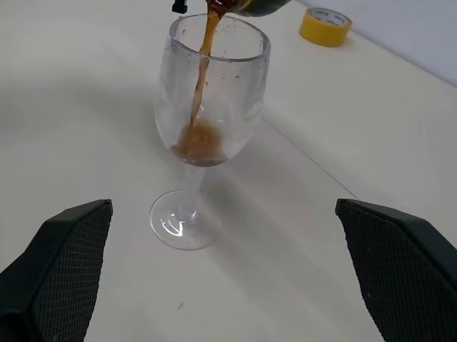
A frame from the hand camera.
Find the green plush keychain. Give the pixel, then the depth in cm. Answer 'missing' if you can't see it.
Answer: missing
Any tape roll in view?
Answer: Yes
